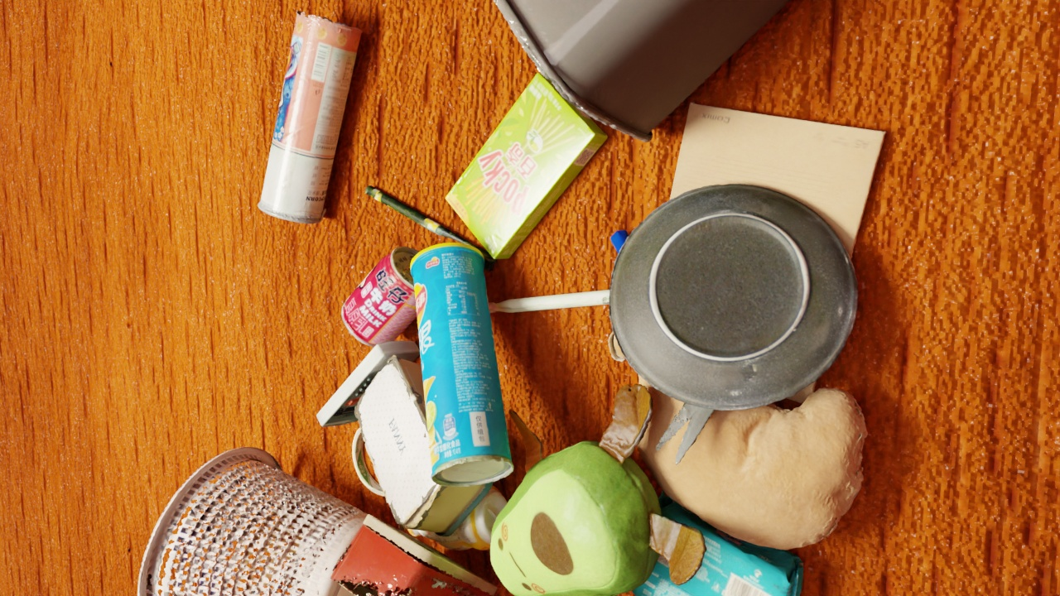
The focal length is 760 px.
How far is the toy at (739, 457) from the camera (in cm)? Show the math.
Edges: (643, 457), (863, 457)
True size parallel to the image plane ≈ 17.3 cm
Size in pixels = 863 − 643 = 220 px
Distance from the camera = focal length × true size ÷ size in pixels = 760 × 17.3 ÷ 220 = 59.8 cm
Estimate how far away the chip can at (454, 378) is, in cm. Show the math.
Edges: (446, 243), (474, 484)
True size parallel to the image plane ≈ 21.7 cm
Size in pixels = √((474 − 446)² + (484 − 243)²) = 243 px
Distance from the camera = focal length × true size ÷ size in pixels = 760 × 21.7 ÷ 243 = 67.9 cm
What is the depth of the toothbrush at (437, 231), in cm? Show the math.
Edges: (366, 187), (493, 264)
True size parallel to the image plane ≈ 15.3 cm
Size in pixels = √((493 − 366)² + (264 − 187)²) = 149 px
Distance from the camera = focal length × true size ÷ size in pixels = 760 × 15.3 ÷ 149 = 78.0 cm
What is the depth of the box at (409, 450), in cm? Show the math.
Edges: (368, 385), (452, 530)
True size parallel to the image plane ≈ 16.2 cm
Size in pixels = √((452 − 368)² + (530 − 385)²) = 168 px
Distance from the camera = focal length × true size ÷ size in pixels = 760 × 16.2 ÷ 168 = 73.3 cm
